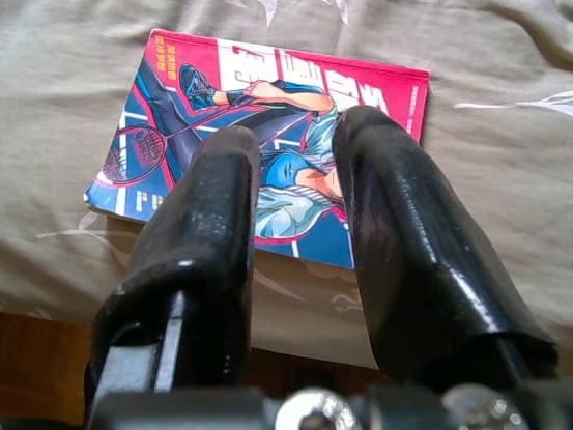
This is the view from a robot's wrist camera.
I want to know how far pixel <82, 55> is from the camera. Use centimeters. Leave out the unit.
32.1

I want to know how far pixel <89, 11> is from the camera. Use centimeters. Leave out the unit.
32.8

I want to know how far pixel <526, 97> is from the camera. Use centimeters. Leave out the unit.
28.4

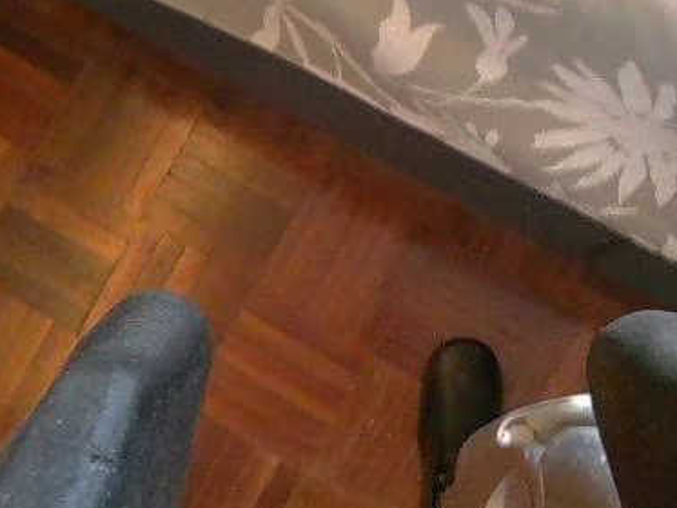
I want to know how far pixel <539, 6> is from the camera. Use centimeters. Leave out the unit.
28.9

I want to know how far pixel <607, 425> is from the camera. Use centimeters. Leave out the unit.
9.9

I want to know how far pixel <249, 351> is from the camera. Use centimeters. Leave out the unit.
68.5

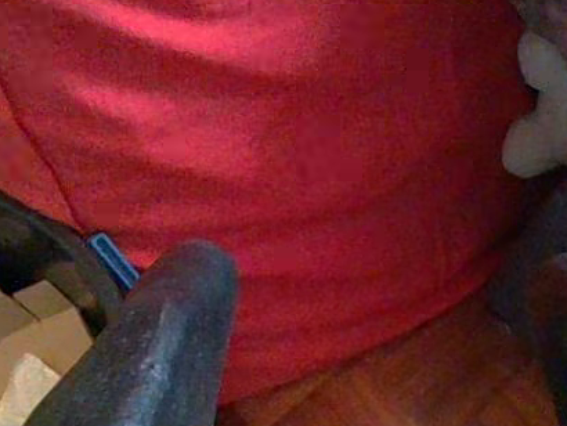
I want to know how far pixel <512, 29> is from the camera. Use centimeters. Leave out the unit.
42.3

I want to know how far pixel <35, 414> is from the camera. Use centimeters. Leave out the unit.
6.4

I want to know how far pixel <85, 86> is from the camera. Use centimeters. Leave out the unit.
24.1

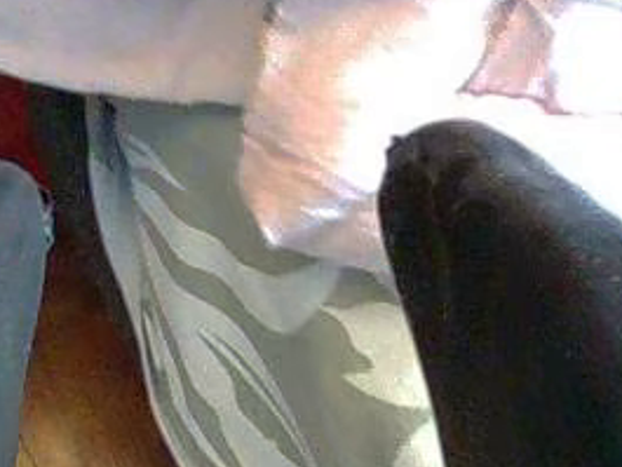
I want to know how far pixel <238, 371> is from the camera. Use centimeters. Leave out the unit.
32.0

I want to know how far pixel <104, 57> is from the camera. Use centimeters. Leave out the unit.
25.4

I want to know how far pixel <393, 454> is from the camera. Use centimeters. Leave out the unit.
25.0

